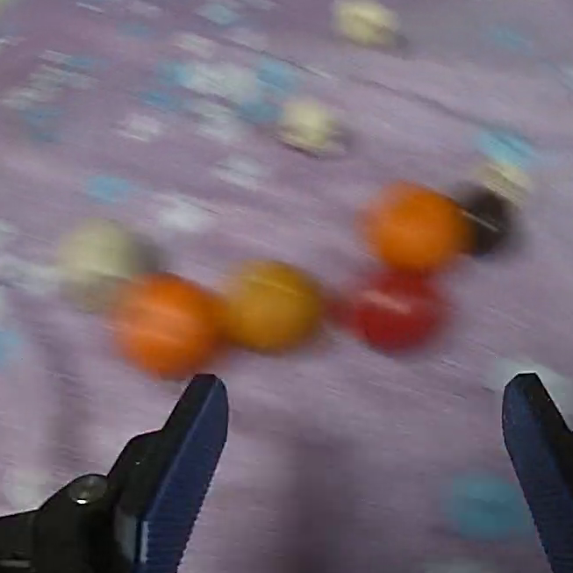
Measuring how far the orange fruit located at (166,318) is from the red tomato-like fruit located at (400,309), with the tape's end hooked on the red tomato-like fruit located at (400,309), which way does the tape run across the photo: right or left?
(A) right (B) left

B

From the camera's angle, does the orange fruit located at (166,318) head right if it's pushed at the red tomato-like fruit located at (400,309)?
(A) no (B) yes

B

